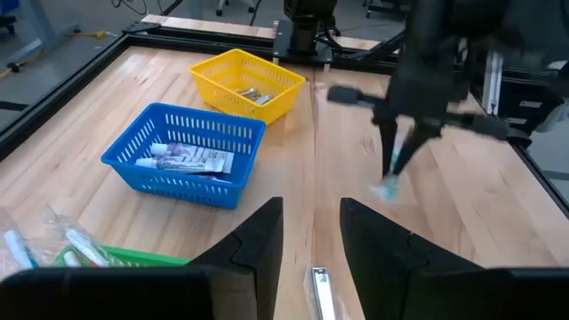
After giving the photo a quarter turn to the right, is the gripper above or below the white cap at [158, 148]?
below

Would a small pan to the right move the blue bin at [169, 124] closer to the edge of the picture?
yes

